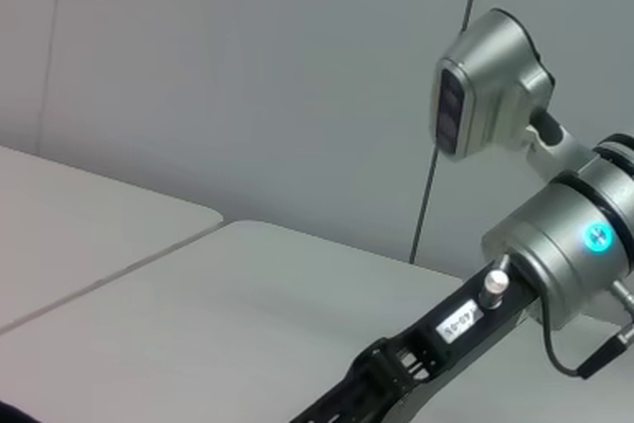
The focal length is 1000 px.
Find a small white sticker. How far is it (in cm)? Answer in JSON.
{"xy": [459, 321], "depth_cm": 44.0}
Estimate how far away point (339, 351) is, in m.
0.671
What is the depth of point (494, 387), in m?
0.666
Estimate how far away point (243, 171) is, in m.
0.929
